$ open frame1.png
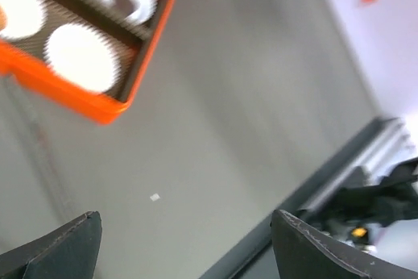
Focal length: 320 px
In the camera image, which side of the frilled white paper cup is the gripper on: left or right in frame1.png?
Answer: right
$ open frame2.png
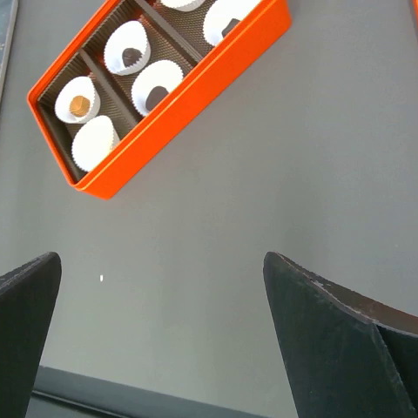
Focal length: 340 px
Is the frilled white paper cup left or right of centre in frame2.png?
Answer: left
